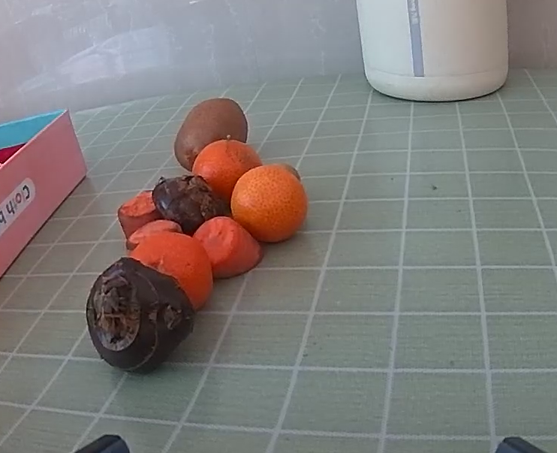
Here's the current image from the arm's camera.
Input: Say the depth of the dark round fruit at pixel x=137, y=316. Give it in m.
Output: I'd say 0.203 m.
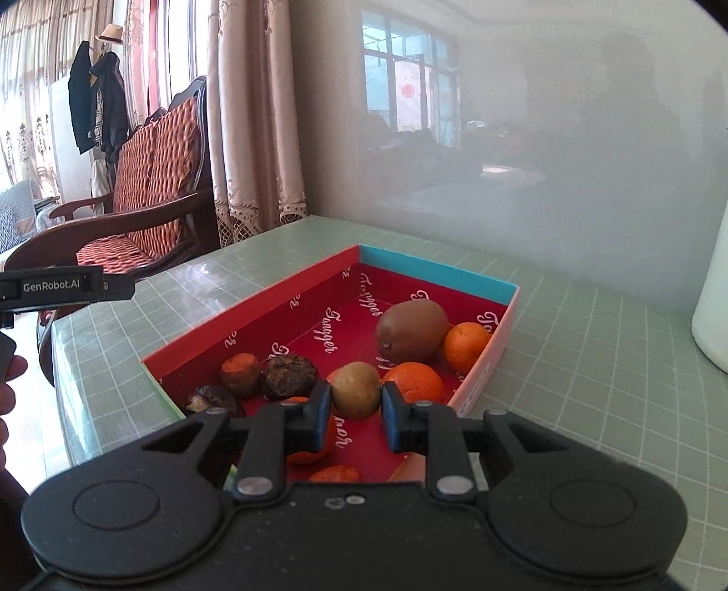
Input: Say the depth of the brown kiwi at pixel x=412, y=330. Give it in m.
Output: I'd say 0.233 m.
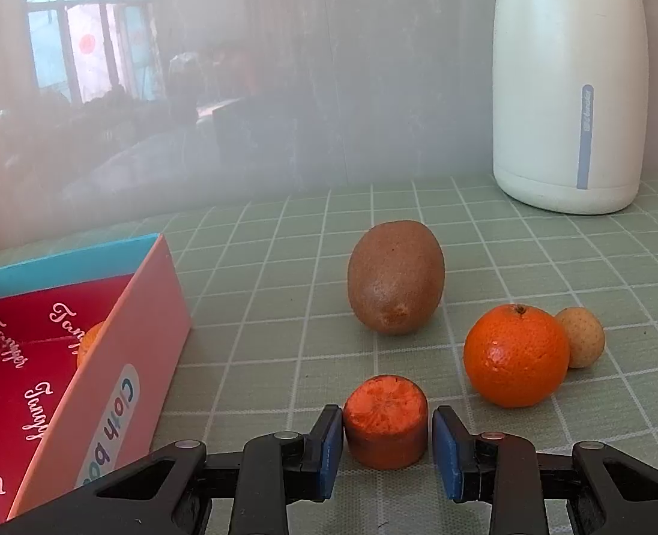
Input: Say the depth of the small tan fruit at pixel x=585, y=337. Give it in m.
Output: I'd say 0.157 m.
